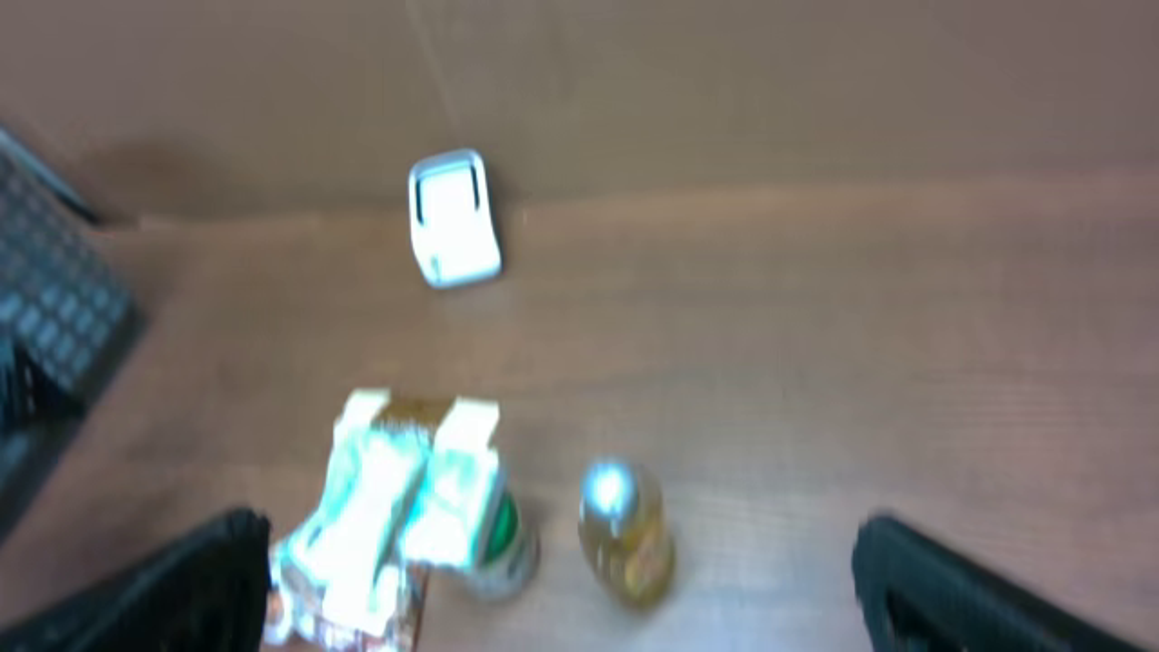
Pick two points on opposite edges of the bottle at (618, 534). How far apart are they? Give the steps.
Physical size: about 5.3 cm
Opposite edges: (581, 543), (666, 524)
Size in the image = sqrt((666 - 581)^2 + (543 - 524)^2) = 87 px
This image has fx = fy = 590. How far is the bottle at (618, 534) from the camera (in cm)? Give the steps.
Depth = focal length * physical size / size in the image = 590 * 5.3 / 87 = 35.9 cm
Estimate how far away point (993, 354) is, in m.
0.49
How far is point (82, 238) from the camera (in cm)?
65.6
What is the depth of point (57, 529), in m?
0.57
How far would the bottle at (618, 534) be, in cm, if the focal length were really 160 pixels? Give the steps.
Depth = focal length * physical size / size in the image = 160 * 5.3 / 87 = 9.7 cm
